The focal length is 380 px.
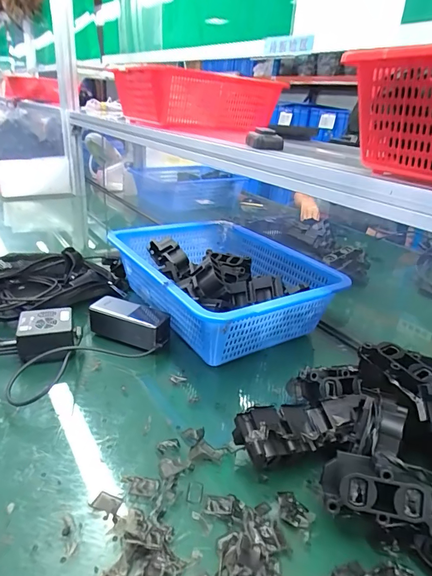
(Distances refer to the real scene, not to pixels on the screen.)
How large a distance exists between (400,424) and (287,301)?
22.5 centimetres

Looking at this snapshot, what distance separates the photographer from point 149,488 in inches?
15.83

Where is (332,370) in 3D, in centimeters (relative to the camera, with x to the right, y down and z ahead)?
(15.7, 11.1, 51.8)

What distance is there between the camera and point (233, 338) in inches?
22.40

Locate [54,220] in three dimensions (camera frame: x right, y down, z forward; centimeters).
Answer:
(-72.9, -30.3, 173.6)

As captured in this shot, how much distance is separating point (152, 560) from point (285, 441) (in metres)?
0.17

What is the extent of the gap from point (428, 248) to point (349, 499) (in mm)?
861

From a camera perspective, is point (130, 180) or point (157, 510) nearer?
point (157, 510)

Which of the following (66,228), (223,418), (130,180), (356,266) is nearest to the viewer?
(223,418)

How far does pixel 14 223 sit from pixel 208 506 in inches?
59.91

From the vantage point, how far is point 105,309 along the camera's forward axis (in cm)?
63.6

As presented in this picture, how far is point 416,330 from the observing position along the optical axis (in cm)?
100.4

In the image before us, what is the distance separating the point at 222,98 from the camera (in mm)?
978

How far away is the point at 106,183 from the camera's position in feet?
6.17

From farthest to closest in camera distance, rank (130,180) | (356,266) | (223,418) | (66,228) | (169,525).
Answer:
(66,228)
(130,180)
(356,266)
(223,418)
(169,525)

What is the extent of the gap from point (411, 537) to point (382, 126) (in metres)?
0.42

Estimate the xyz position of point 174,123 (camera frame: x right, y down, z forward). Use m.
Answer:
(-0.101, -0.401, 0.941)

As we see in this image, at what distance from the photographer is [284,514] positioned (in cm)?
38.8

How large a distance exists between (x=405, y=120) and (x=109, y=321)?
498 mm

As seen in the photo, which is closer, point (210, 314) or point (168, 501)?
point (168, 501)

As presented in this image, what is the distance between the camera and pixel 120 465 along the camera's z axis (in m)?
0.42

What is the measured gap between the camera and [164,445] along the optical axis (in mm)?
454

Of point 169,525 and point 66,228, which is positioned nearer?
point 169,525
